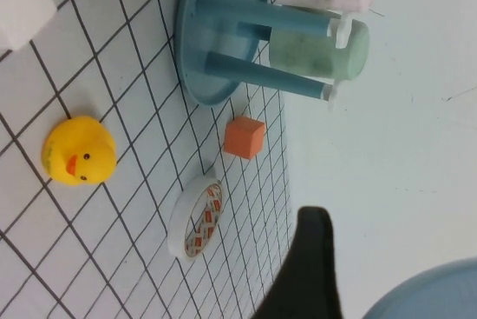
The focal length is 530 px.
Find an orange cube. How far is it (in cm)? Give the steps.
Pixel: (245, 136)
Endpoints: (224, 131), (263, 142)
Apparent size = √((263 - 224)² + (142 - 131)²) = 41 px
Physical size ≈ 5.0 cm
Depth = focal length · physical size / apparent size = 530 · 5.0 / 41 = 64.6 cm
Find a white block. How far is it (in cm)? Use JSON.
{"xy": [22, 3], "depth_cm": 26.6}
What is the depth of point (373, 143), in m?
0.817
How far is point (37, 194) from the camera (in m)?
0.351
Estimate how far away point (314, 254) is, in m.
0.092
